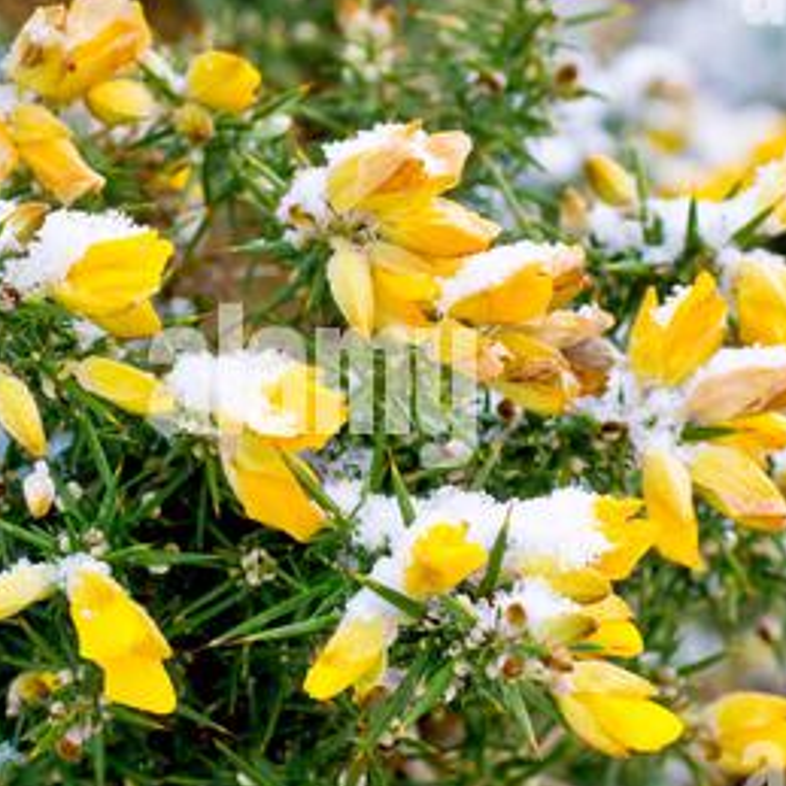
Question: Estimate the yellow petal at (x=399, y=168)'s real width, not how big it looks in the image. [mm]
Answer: 8mm.

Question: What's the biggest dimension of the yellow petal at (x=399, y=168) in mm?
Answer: 17mm.

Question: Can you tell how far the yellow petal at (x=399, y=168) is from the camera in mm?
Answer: 313mm.

